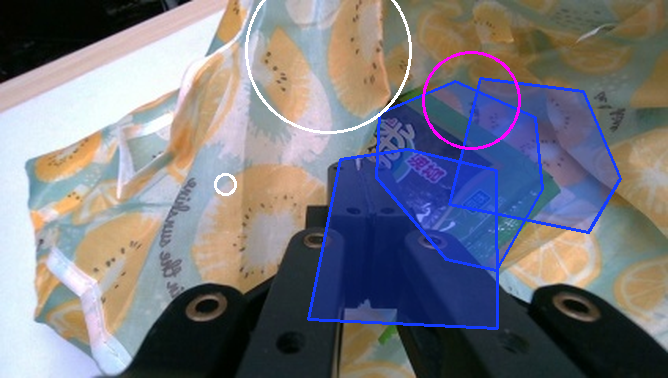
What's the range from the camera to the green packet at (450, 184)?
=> 6.6 inches.
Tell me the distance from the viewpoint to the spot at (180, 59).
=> 11.5 inches.
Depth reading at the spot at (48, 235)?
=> 7.5 inches.
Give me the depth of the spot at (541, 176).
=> 6.4 inches.
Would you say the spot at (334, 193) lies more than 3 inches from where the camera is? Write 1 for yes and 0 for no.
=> 1
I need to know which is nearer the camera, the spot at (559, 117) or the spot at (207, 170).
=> The spot at (207, 170).
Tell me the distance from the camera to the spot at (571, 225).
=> 6.3 inches.
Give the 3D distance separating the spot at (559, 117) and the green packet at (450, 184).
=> 2.6 inches.
